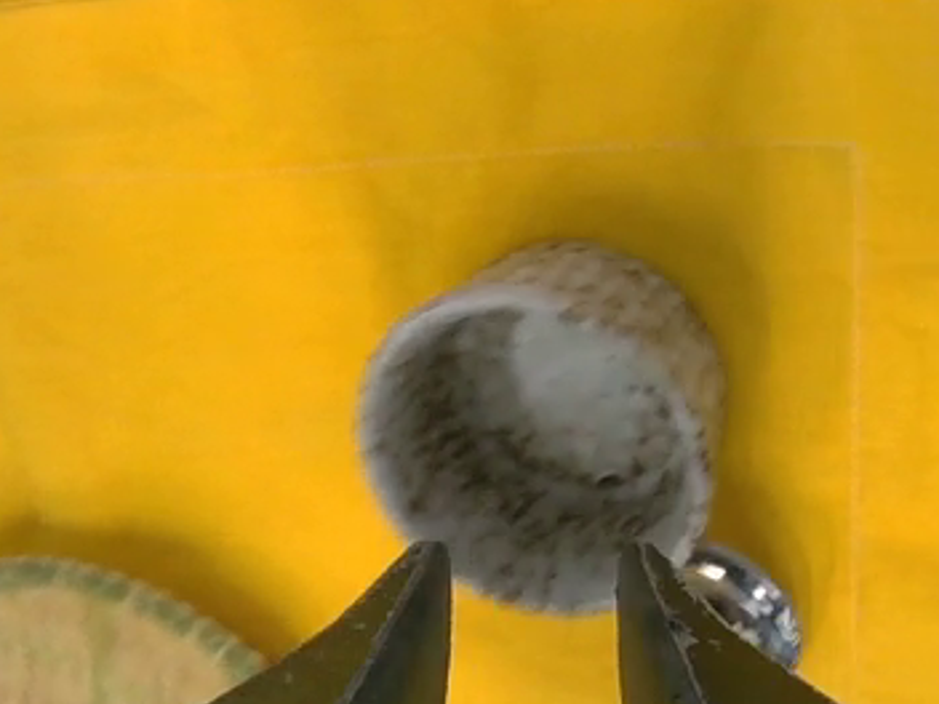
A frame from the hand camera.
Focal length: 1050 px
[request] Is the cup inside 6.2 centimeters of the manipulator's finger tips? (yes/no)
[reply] No.
